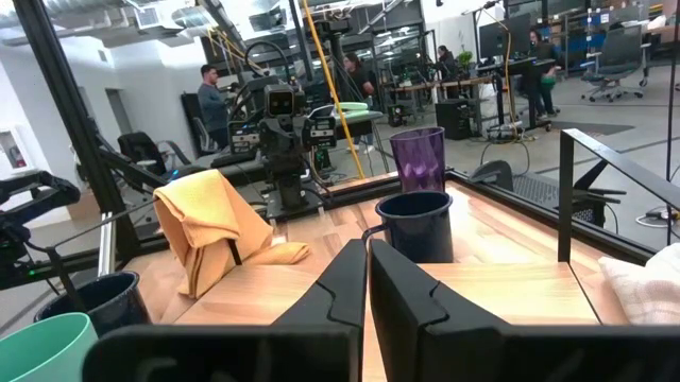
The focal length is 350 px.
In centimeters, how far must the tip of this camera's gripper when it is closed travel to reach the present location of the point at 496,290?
28.5

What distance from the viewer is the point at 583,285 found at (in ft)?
1.192

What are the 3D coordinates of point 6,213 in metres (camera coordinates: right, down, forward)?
(-0.649, 0.041, 0.664)

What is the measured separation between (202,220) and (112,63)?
17.344ft

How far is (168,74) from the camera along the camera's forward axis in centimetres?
480.6

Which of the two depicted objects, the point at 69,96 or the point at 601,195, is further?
the point at 601,195

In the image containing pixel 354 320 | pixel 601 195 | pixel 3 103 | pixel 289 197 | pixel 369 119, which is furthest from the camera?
pixel 3 103

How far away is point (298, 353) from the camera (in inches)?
1.38

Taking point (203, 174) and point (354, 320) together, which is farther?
point (203, 174)

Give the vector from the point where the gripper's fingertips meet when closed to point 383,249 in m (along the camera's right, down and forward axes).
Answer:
(0.002, -0.003, -0.014)

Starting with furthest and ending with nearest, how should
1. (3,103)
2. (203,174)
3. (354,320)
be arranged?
(3,103) > (203,174) > (354,320)

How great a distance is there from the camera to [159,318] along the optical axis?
472 millimetres

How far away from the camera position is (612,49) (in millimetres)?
4693

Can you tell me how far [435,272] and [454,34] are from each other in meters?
5.388

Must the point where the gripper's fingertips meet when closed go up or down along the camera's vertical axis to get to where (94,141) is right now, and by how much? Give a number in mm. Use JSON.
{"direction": "up", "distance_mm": 119}

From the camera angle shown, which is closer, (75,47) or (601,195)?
(601,195)

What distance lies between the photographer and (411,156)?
562 millimetres

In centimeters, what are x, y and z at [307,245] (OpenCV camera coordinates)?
(-5.2, 9.1, 59.3)

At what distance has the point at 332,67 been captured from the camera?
55.32 inches

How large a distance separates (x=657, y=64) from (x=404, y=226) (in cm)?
640.9

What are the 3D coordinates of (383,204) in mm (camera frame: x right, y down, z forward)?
(66, 16, 492)

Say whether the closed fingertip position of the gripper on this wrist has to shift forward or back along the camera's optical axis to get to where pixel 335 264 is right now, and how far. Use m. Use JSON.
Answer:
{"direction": "back", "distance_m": 0.025}

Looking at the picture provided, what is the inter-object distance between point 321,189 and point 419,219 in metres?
0.453

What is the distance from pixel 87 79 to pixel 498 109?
212.42 inches

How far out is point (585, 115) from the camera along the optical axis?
14.904 ft

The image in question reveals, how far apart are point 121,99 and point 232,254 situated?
16.867 feet

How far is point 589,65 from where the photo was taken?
4984 mm
